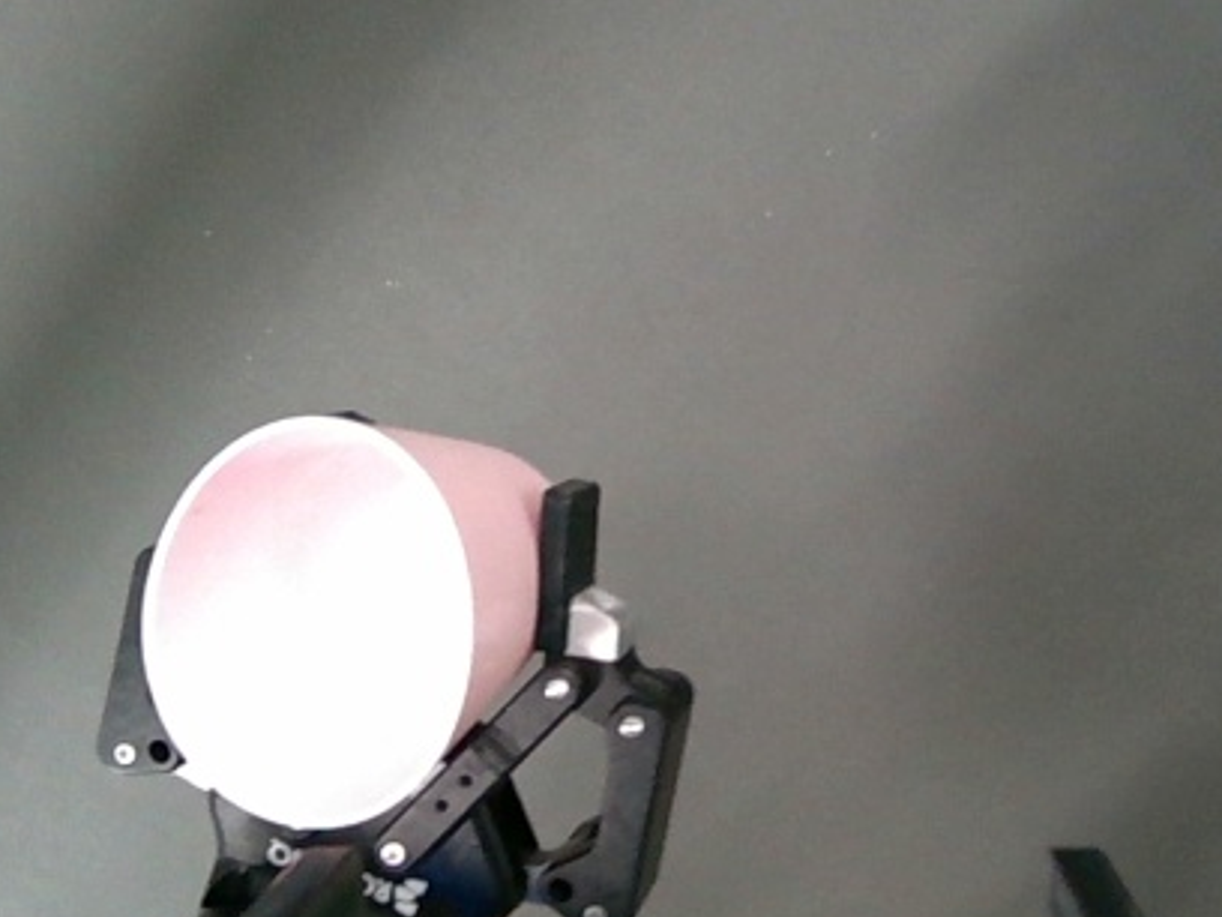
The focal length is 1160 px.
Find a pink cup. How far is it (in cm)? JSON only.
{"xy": [342, 588], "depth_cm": 26.4}
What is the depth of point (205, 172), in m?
0.61
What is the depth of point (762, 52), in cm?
54.6
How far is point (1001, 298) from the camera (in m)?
0.57
